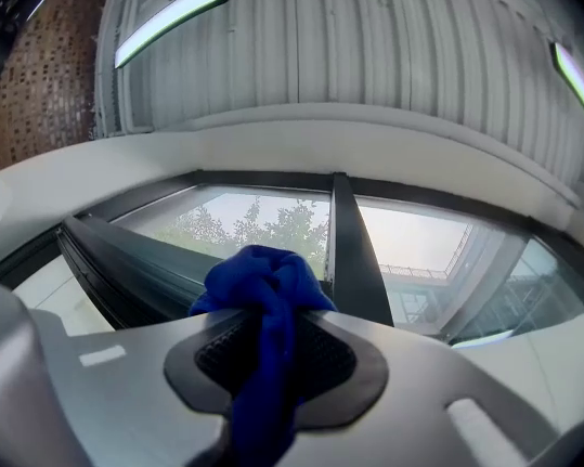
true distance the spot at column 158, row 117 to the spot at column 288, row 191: 162.7 cm
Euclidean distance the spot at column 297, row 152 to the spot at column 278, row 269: 89.3 cm
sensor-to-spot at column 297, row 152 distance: 85.6 cm
